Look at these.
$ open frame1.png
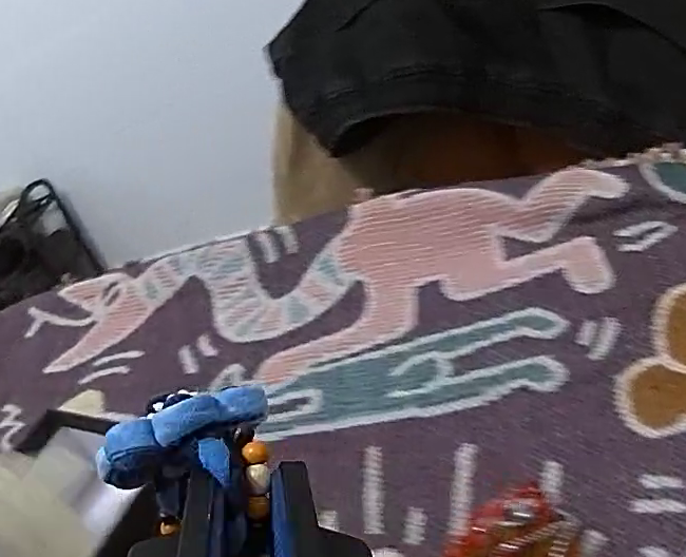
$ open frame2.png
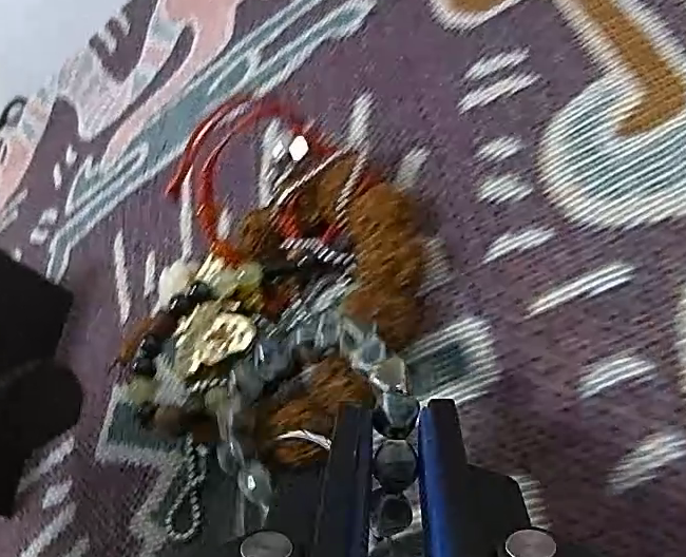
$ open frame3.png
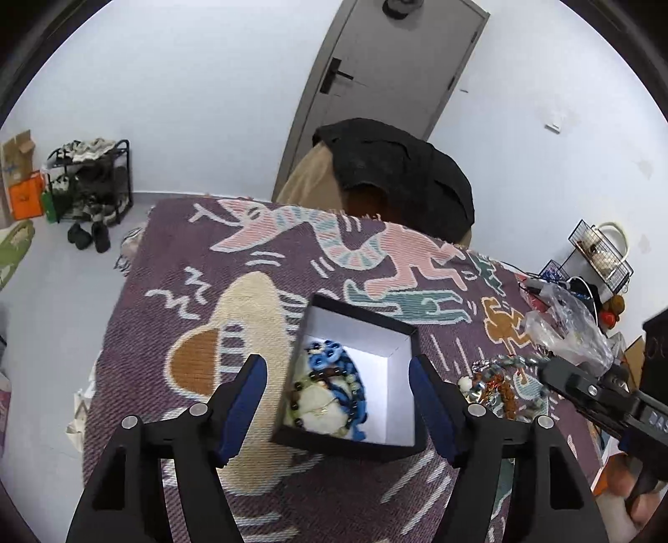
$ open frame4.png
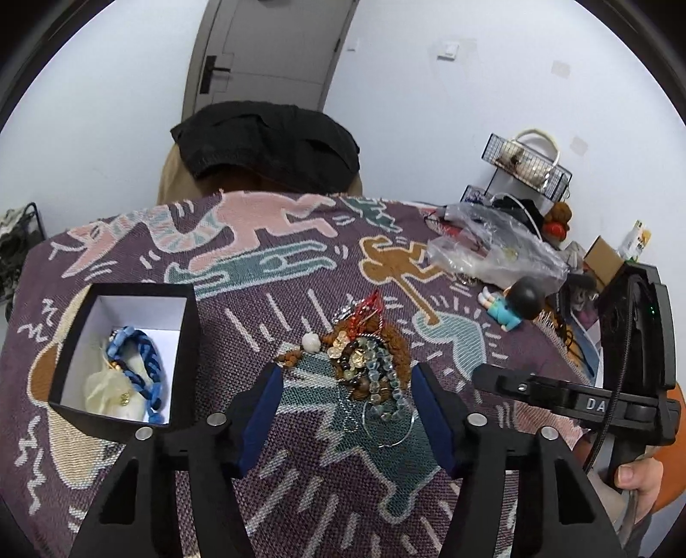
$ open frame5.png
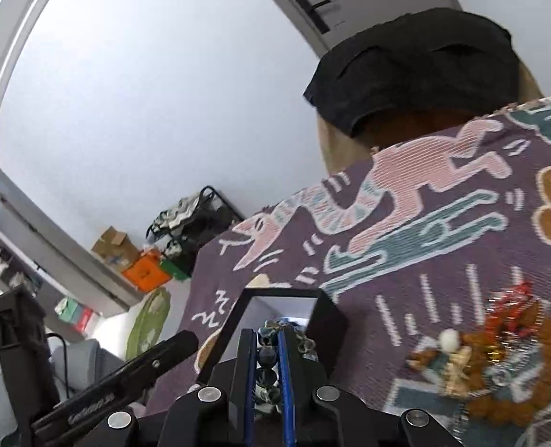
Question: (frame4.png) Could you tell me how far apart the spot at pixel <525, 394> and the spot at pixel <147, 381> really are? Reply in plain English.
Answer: Straight line: 269 mm.

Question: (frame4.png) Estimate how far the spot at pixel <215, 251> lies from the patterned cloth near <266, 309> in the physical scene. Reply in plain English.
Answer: Close to 119 mm.

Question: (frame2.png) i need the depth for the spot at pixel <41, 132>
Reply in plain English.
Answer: Somewhere near 454 mm.

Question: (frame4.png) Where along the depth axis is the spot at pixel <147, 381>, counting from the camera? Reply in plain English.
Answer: About 157 mm.

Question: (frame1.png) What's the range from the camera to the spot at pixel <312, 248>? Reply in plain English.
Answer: 476 mm or so.

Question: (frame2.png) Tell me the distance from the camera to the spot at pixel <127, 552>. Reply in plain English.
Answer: It's roughly 196 mm from the lens.

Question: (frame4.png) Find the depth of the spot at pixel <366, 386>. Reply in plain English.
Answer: It's roughly 205 mm from the lens.

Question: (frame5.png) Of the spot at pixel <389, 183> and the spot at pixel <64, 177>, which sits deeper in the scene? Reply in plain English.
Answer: The spot at pixel <64, 177> is the farther one.

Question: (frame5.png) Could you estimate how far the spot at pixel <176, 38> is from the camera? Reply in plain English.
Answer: Around 1317 mm.

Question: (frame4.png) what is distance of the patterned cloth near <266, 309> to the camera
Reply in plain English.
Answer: The patterned cloth near <266, 309> sits about 260 mm away.

